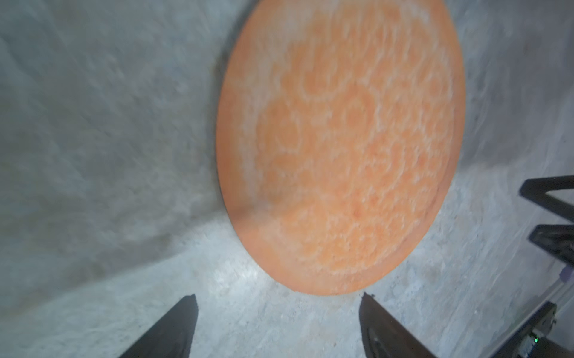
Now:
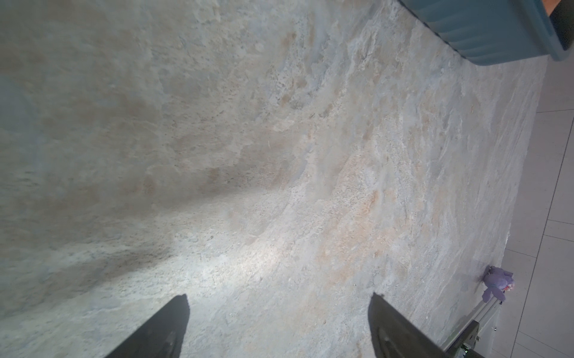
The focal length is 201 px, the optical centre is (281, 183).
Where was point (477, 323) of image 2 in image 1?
[553, 305]
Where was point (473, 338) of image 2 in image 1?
[549, 322]
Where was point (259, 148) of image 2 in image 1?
[208, 198]
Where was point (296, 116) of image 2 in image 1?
[248, 148]
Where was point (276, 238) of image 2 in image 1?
[254, 281]
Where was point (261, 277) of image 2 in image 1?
[246, 321]
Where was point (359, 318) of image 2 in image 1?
hidden
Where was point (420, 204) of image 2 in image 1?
[450, 194]
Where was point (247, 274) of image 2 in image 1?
[228, 322]
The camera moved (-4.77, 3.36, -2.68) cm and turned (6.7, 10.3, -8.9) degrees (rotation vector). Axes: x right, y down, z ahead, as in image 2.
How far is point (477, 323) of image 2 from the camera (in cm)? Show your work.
Match in image 1: (553, 305)
Lens distortion: small, but non-square pixels can throw off triangulation
Estimated depth ≈ 45.0 cm
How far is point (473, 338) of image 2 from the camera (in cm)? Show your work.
Match in image 1: (549, 322)
Lens distortion: small, but non-square pixels can throw off triangulation
Estimated depth ≈ 44.0 cm
